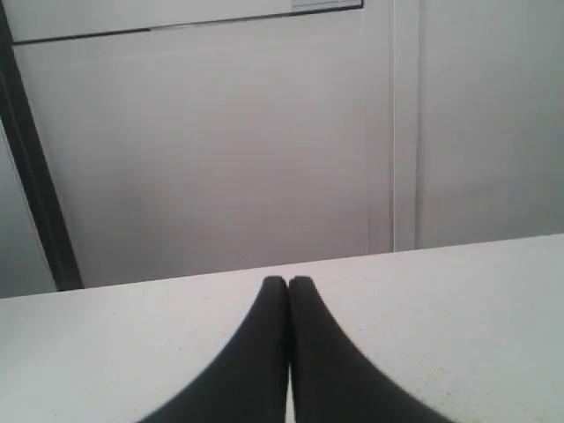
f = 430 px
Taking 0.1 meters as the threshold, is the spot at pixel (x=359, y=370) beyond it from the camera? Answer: No
